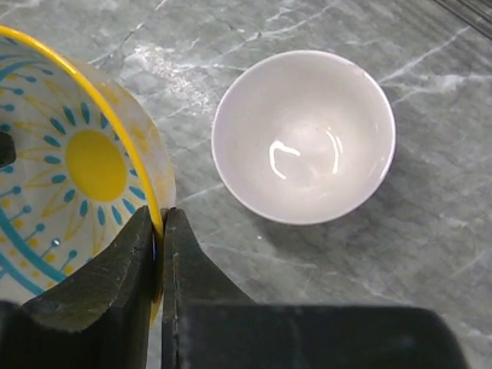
Where would you grab the patterned bowl at 13,230, its left or right side, to pull it in toward the middle of the image?
Options: left | right
right

A crop window starts centred on the image; to move it farther from the patterned bowl at 13,230, should it slide left or right?
Options: left | right
right

